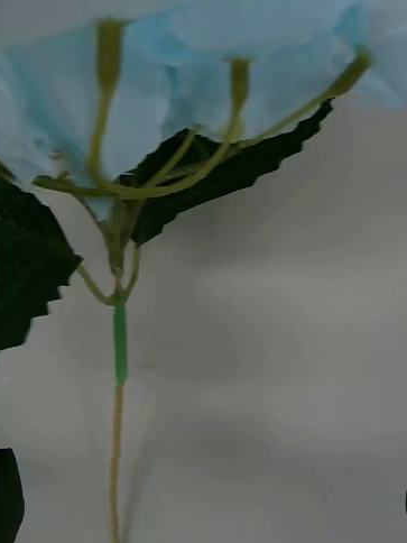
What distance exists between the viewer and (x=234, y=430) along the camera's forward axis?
0.180m

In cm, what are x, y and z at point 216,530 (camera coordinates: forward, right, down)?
(19.3, 0.6, 11.0)

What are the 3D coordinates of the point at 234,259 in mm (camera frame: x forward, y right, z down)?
(164, 12, -5)

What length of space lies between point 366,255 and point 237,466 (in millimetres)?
100

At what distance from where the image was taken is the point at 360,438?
0.571ft

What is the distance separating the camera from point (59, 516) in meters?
0.203

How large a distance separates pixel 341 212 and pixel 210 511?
0.443 feet

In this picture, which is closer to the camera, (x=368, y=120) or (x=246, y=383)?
(x=368, y=120)

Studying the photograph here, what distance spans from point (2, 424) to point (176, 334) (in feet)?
0.296

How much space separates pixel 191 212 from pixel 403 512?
14.5cm

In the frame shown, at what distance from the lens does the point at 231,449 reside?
183mm

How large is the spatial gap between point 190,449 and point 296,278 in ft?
0.275

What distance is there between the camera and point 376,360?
16.6cm

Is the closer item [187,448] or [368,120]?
[368,120]

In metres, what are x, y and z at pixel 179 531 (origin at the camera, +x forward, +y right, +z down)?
(0.196, -0.010, 0.112)

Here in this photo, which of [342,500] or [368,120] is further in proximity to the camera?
[342,500]

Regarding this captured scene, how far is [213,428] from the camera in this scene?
0.181 meters

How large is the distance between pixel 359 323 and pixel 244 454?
71 mm

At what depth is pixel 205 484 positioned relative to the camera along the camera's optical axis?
0.188 metres

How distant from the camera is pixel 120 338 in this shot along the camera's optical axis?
0.583 ft

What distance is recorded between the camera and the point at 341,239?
0.157 meters
